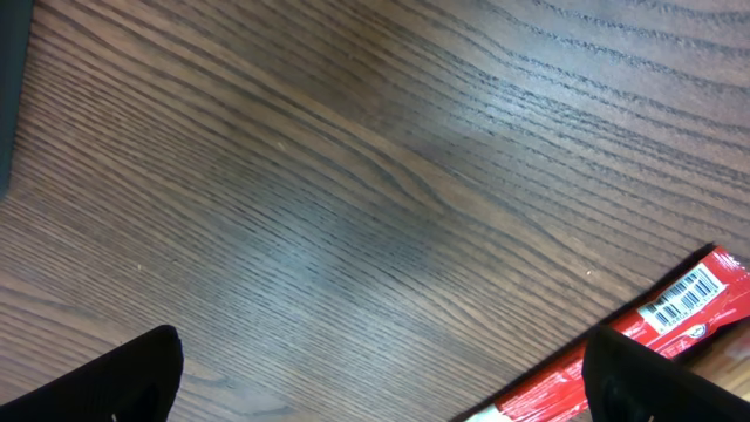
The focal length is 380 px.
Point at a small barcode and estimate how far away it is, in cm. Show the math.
Pixel: (683, 299)
Opposite edges: (649, 324), (714, 276)
Size in pixels = sqrt((714 - 649)**2 + (324 - 276)**2) = 81 px
Physical size ~ 3.3 cm
Depth = focal length * physical size / size in pixels = 380 * 3.3 / 81 = 15.5 cm
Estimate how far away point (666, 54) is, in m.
0.139
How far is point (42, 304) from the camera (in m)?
0.205
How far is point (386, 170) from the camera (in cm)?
16.4
